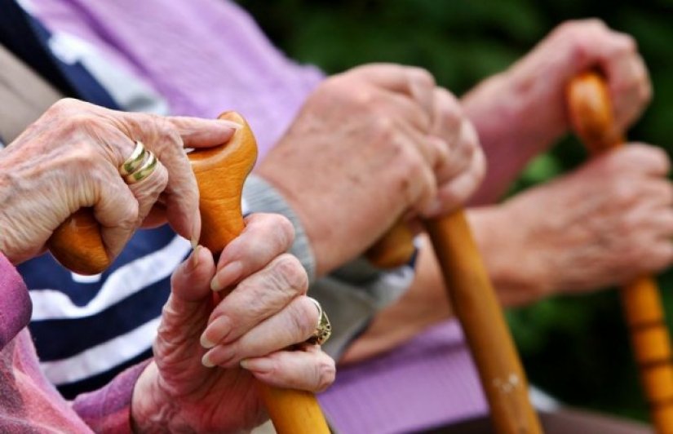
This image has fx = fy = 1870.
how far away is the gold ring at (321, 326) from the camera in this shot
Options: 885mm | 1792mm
885mm
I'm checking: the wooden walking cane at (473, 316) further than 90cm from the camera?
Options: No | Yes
Yes
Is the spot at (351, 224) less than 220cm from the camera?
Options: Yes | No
Yes
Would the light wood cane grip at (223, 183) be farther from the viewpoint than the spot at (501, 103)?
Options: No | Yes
No
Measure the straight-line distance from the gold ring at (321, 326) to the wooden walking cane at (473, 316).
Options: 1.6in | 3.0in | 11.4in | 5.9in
11.4in
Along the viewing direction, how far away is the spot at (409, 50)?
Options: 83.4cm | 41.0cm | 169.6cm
169.6cm
